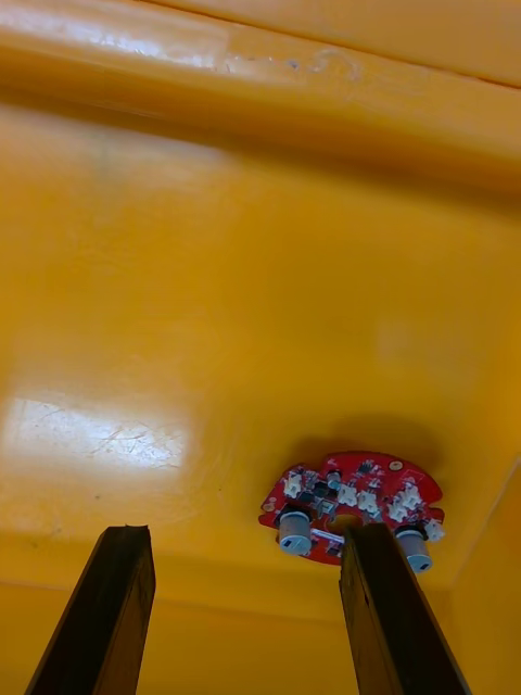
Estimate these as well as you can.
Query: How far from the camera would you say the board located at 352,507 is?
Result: 21.7 cm from the camera.
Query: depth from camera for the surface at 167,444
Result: Around 21.5 cm.
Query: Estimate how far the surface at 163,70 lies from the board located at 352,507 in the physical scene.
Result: I'd say 20.4 cm.
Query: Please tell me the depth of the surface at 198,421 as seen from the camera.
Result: Somewhere near 21.0 cm.
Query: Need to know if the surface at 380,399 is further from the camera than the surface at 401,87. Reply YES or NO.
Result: YES
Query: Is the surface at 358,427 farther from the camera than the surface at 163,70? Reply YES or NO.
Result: YES
